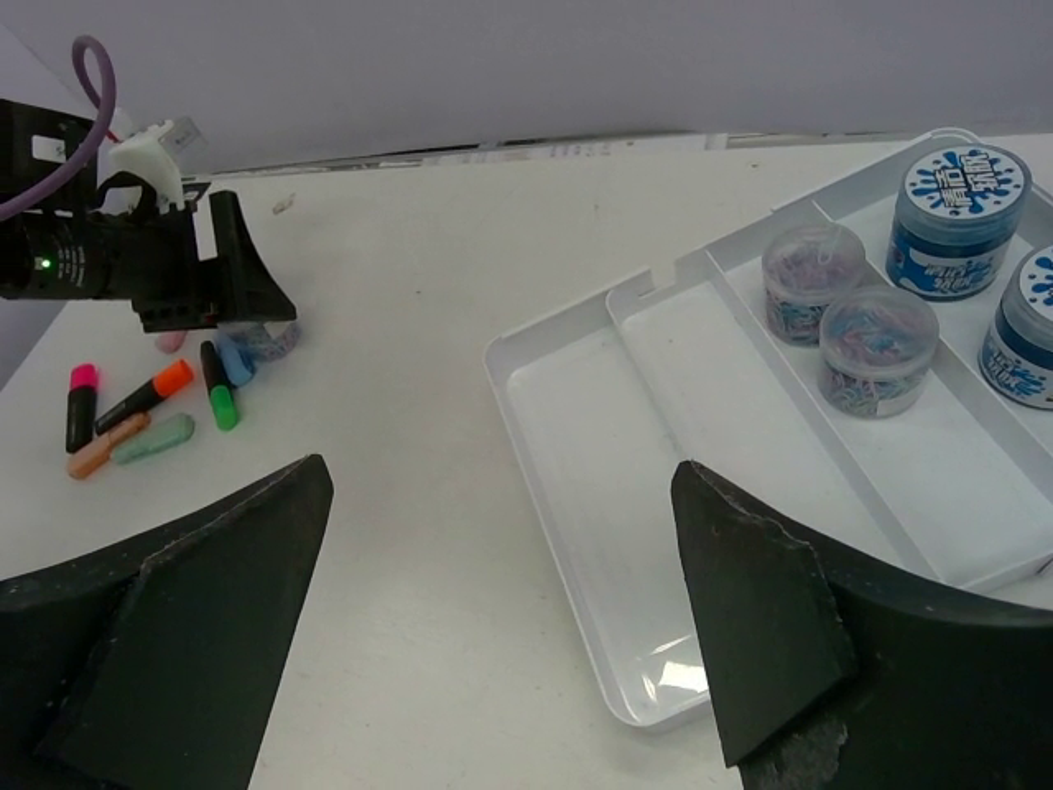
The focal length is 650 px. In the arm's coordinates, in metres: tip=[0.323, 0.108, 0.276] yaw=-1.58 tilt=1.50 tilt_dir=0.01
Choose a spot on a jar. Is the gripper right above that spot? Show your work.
Jar: pixel (963, 193)
Spot straight below the gripper: (668, 693)
Gap right in the picture ≈ 0.209 m
Gap up in the picture ≈ 0.237 m
Picture right, in the arm's axes = (cos(yaw), sin(yaw)) = (cos(-1.58), sin(-1.58)) = (-0.009, -1.000)
Picture up, in the arm's axes = (-sin(yaw), cos(yaw)) = (1.000, -0.009)
Move = gap right × picture right + gap up × picture up = 0.209 × (-0.009, -1.000) + 0.237 × (1.000, -0.009) = (0.235, -0.211) m
Target = tip + move = (0.323, 0.108) + (0.235, -0.211) = (0.558, -0.103) m
Distance to move = √(0.235² + (-0.211)²) = 0.316 m
Lined up (within 0.02 m)? 0.316 ≥ 0.02, so no
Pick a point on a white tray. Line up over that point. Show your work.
White tray: pixel (938, 489)
Spot straight below the gripper: (668, 693)
Gap right in the picture ≈ 0.161 m
Gap up in the picture ≈ 0.094 m
Picture right, in the arm's axes = (cos(yaw), sin(yaw)) = (cos(-1.58), sin(-1.58)) = (-0.009, -1.000)
Picture up, in the arm's axes = (-sin(yaw), cos(yaw)) = (1.000, -0.009)
Move = gap right × picture right + gap up × picture up = 0.161 × (-0.009, -1.000) + 0.094 × (1.000, -0.009) = (0.093, -0.162) m
Target = tip + move = (0.323, 0.108) + (0.093, -0.162) = (0.416, -0.054) m
Distance to move = √(0.093² + (-0.162)²) = 0.187 m
Already lined up (within 0.02 m)? 0.187 ≥ 0.02, so no
